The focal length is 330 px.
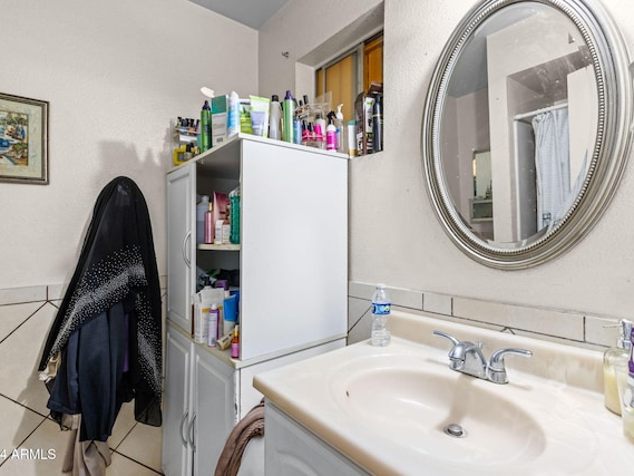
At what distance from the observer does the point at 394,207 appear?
1.12 metres

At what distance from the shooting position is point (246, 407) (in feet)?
3.45

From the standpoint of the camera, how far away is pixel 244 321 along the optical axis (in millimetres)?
1031

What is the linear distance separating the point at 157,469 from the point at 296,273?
4.12ft

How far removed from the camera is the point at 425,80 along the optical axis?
1.03 meters

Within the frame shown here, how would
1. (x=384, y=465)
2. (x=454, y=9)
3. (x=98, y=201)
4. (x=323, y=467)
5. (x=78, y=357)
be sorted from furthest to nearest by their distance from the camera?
(x=98, y=201) → (x=78, y=357) → (x=454, y=9) → (x=323, y=467) → (x=384, y=465)

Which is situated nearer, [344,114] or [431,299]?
[431,299]

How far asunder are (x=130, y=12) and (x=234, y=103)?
0.92 m

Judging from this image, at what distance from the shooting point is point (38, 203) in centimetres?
137

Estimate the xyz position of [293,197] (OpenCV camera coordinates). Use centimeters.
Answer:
(-8, -14, 113)

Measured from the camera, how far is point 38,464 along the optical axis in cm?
136

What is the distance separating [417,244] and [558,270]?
0.39 meters

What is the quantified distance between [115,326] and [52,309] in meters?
0.34

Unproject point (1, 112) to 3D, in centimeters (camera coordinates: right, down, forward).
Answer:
(-118, -47, 131)

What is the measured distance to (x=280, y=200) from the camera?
3.61ft

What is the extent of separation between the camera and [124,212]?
1395mm

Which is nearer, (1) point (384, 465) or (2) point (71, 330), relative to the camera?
(1) point (384, 465)

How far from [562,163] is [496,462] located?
642 millimetres

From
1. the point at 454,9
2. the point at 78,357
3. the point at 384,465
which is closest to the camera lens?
the point at 384,465

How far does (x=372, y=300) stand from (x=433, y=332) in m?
0.24

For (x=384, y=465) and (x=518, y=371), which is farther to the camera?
(x=518, y=371)

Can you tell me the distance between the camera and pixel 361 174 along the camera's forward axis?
4.10ft

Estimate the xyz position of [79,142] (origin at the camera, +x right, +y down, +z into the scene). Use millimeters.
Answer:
(-997, -404, 1451)
